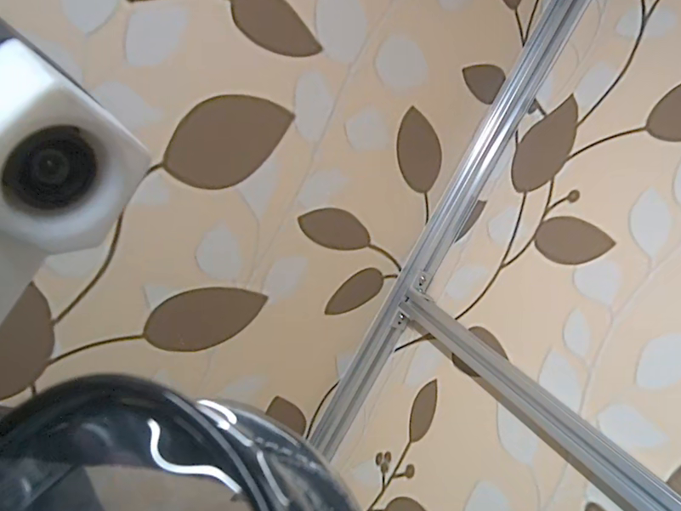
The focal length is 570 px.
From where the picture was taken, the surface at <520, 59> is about 81.6 cm away.
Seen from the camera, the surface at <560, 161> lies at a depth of 73.4 cm.
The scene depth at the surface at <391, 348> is 84.0 cm.
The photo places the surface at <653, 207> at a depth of 61.4 cm.
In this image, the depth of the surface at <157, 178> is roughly 64.4 cm.
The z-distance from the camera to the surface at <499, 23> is 78.2 cm.
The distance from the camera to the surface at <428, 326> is 77.4 cm.
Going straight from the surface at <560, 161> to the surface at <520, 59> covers 17.1 cm.
